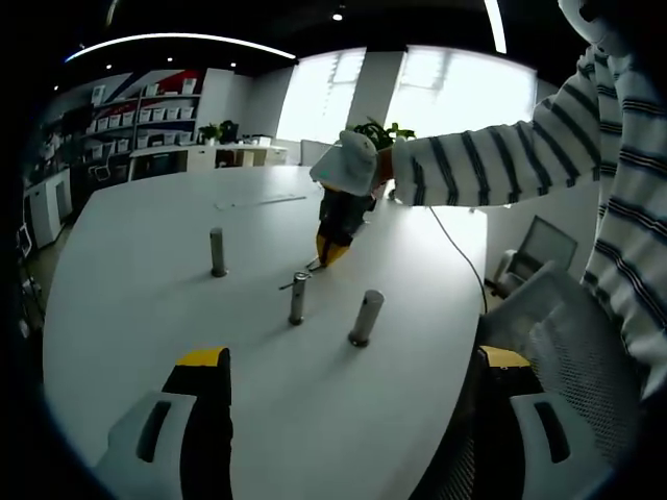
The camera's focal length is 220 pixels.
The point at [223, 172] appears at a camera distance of 83.3 centimeters.
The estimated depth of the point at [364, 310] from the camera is 20.7 centimeters.
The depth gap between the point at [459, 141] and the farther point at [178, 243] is 7.1 centimeters.
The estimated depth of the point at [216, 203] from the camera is 49.2 centimeters.
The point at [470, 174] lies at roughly 23.7 centimeters from the camera.
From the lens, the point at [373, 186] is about 28.4 centimeters away.
